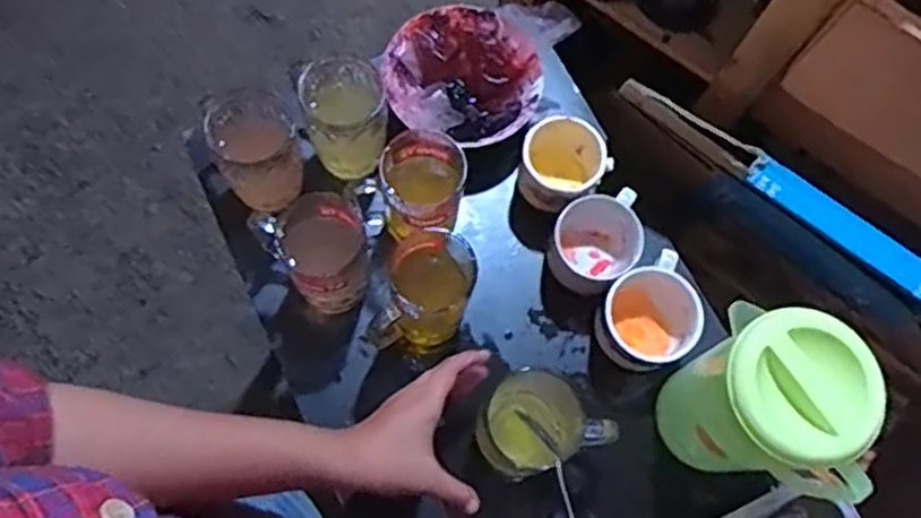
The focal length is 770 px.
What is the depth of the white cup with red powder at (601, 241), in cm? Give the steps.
Edge pixels: (593, 194), (593, 295)
Real size ≈ 9.8 cm
Apparent size = 295 − 194 = 101 px
Distance = focal length × real size / apparent size = 770 × 9.8 / 101 = 74.7 cm
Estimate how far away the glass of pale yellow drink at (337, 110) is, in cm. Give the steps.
Edge pixels: (342, 55), (342, 180)
Real size ≈ 11.6 cm
Apparent size = 180 − 55 = 125 px
Distance = focal length × real size / apparent size = 770 × 11.6 / 125 = 71.5 cm
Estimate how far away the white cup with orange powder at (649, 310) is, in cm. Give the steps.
Edge pixels: (601, 349), (696, 289)
Real size ≈ 10.5 cm
Apparent size = √((696 − 601)² + (349 − 289)²) = 112 px
Distance = focal length × real size / apparent size = 770 × 10.5 / 112 = 72.2 cm
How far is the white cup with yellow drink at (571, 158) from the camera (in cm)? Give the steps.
Edge pixels: (557, 115), (557, 212)
Real size ≈ 9.5 cm
Apparent size = 212 − 115 = 97 px
Distance = focal length × real size / apparent size = 770 × 9.5 / 97 = 75.4 cm
